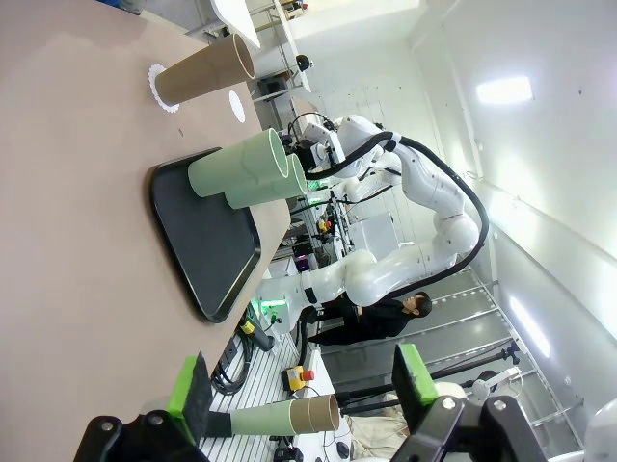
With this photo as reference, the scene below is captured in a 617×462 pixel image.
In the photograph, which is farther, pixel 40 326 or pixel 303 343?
pixel 303 343

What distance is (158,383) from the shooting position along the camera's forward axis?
14.48 inches

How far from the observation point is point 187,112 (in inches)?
24.48

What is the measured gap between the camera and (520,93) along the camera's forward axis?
251.5cm

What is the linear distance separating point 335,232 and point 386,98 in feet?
10.73

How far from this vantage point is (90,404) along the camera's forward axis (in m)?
0.26

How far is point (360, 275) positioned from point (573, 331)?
9.613 ft

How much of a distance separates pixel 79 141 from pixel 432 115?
556.0 cm

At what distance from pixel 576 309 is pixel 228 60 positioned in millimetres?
3366

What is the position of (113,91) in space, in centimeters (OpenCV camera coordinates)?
(-26.7, -19.7, 40.5)

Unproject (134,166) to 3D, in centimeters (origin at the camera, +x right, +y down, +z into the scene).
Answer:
(-23.5, -9.3, 43.2)

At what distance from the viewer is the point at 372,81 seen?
508.6 cm

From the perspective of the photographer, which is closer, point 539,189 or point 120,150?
point 120,150

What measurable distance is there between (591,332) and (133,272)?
3.34 m

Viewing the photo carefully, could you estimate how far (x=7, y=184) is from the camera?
0.23 meters

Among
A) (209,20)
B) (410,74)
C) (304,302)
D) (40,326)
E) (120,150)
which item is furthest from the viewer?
(410,74)

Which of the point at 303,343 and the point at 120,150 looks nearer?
the point at 120,150

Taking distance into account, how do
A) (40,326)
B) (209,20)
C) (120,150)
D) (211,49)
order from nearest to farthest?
1. (40,326)
2. (120,150)
3. (211,49)
4. (209,20)

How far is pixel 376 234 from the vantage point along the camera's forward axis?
267.6 cm

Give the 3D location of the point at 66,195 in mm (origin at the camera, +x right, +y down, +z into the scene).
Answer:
(-249, -40, 302)

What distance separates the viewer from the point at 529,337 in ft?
10.79

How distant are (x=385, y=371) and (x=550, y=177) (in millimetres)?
2723

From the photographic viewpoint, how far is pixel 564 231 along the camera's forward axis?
2.46m
